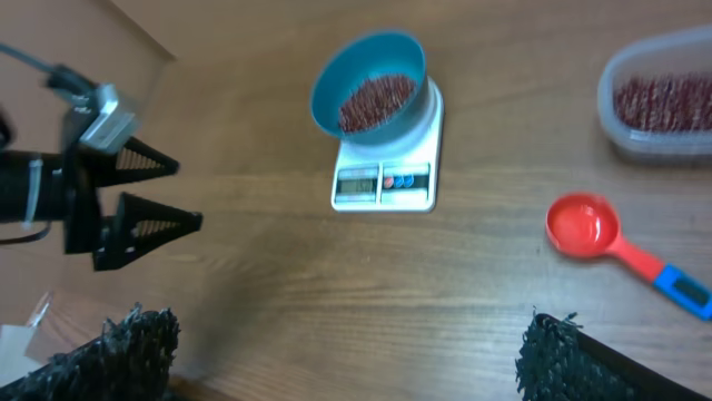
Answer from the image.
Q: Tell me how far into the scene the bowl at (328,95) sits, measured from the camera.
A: 52.9 cm
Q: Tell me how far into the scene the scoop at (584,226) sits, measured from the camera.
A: 36.6 cm
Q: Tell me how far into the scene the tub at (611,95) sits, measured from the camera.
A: 35.0 cm
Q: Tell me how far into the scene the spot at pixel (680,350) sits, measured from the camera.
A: 30.9 cm
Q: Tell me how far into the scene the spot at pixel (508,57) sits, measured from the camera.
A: 50.6 cm
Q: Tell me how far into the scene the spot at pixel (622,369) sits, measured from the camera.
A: 6.5 cm
